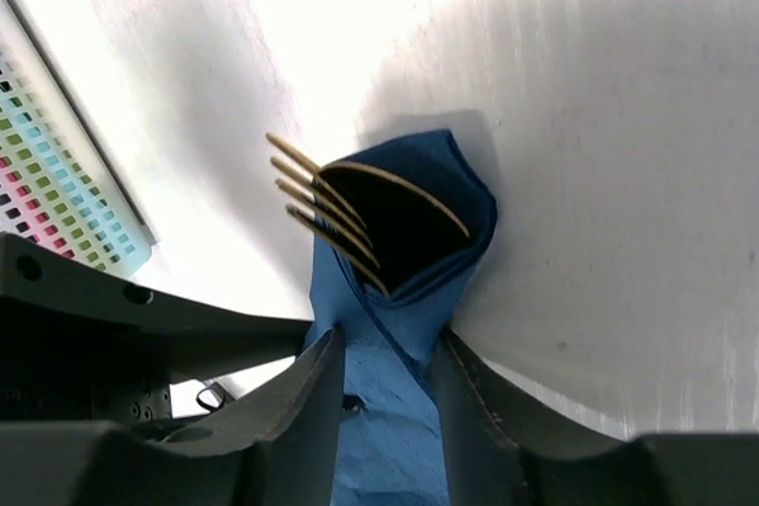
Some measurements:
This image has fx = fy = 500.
Input: Are my fingertips within 170mm of the blue napkin at pixel (390, 474)? (Y/N)
Output: Y.
